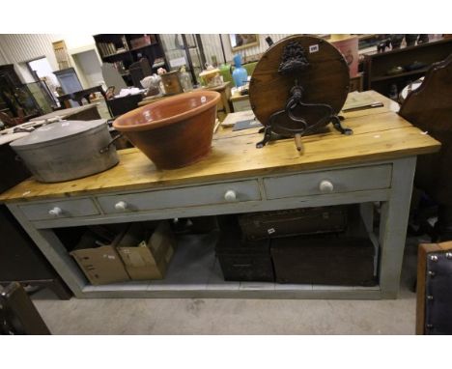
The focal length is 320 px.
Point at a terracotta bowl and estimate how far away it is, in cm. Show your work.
Location: (173, 128)
Edge pixels: (128, 138), (215, 117)
Apparent size = √((215 - 128)² + (138 - 117)²) = 89 px
Actual size ≈ 35.2 cm
Distance = focal length · actual size / apparent size = 320 · 35.2 / 89 = 126.6 cm
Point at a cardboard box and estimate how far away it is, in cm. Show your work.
Location: (147, 252)
Edge pixels: (127, 270), (170, 231)
Apparent size = √((170 - 127)² + (270 - 231)²) = 58 px
Actual size ≈ 31.7 cm
Distance = focal length · actual size / apparent size = 320 · 31.7 / 58 = 174.9 cm
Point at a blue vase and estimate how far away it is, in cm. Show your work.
Location: (239, 72)
Edge pixels: (237, 54), (240, 85)
Apparent size = √((240 - 237)² + (85 - 54)²) = 31 px
Actual size ≈ 28.3 cm
Distance = focal length · actual size / apparent size = 320 · 28.3 / 31 = 292.1 cm
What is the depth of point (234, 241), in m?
1.60
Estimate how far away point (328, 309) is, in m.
1.50
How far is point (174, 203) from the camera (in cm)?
135.6
